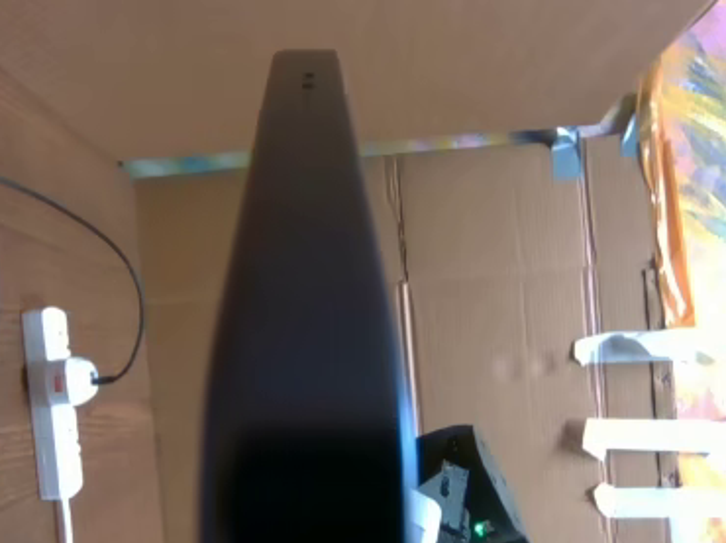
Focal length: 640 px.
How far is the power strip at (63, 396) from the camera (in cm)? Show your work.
Physical span ≈ 20.6 cm
Edge pixels: (55, 309), (74, 494)
Span in the image = sqrt((74 - 55)^2 + (494 - 309)^2) = 186 px
Depth = focal length * physical span / span in the image = 640 * 20.6 / 186 = 70.9 cm
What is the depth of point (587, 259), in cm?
105.4
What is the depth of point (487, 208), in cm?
106.1
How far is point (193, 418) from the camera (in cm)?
109.7
